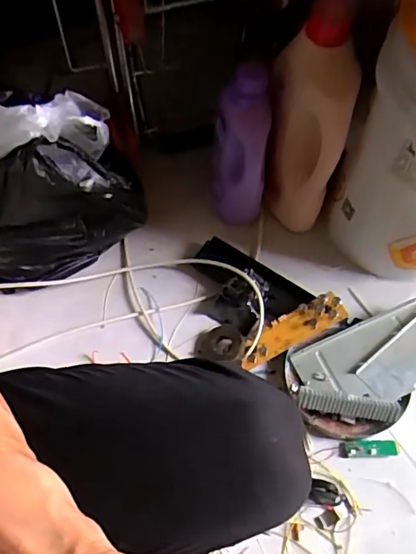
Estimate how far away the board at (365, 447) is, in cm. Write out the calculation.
Edges: (338, 449), (398, 448)
True span ≈ 9.3 cm
Span in pixels = √((398 − 338)² + (449 − 448)²) = 60 px
Focal length ≈ 490 px
Depth = focal length × true span / span in pixels = 490 × 9.3 / 60 = 76.0 cm
